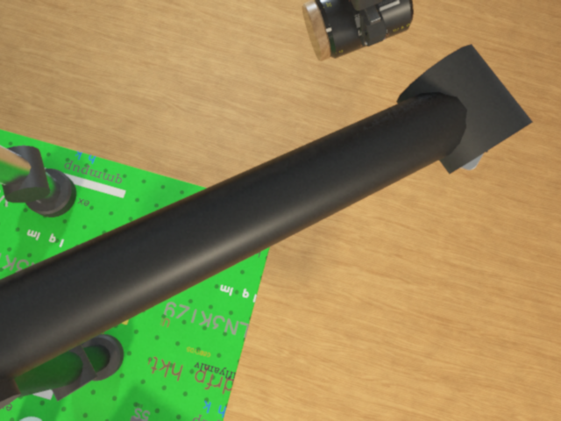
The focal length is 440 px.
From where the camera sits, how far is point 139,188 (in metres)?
0.799

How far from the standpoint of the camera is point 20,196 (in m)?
0.641

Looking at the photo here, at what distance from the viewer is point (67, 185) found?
74.9 cm

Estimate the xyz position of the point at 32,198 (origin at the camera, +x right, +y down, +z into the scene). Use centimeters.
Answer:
(-39.1, -1.9, 66.7)

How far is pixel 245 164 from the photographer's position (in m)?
1.631

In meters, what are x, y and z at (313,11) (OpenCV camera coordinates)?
(0.039, -0.242, 0.538)

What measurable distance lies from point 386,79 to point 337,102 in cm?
22.8

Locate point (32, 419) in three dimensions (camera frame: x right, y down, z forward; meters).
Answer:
(-0.398, 0.336, 0.679)

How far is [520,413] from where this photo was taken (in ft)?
5.091

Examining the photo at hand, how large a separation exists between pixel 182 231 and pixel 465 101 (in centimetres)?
18.1

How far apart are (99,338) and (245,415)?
35.01 inches

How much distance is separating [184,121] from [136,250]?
4.994 ft

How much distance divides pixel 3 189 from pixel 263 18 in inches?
55.64

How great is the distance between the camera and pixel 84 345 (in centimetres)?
69.5

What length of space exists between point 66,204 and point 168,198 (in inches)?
7.01

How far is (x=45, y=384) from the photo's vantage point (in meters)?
0.340

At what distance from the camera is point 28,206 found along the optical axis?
735 millimetres

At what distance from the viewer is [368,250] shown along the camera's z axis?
63.58 inches
